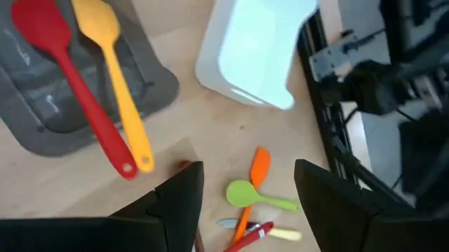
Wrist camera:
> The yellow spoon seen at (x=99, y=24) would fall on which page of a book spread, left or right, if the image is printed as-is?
Left
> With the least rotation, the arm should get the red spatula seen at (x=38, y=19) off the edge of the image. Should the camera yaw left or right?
Right
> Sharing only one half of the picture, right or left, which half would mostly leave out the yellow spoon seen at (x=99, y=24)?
Right
